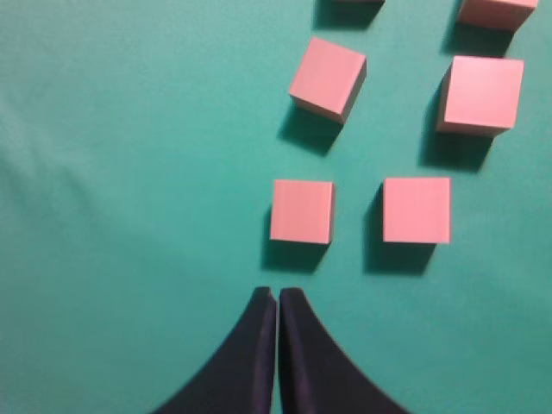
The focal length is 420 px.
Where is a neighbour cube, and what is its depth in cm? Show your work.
Pixel: (417, 203)
Edge pixels: (384, 210), (449, 210)
Size in pixels = 449 − 384 = 65 px
Actual size ≈ 2.8 cm
Depth = focal length × actual size / size in pixels = 420 × 2.8 / 65 = 18.1 cm
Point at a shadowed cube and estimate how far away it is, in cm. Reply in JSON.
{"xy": [504, 15], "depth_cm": 20.3}
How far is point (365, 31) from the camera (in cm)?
22.9
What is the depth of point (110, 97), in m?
0.26
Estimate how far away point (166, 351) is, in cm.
25.0
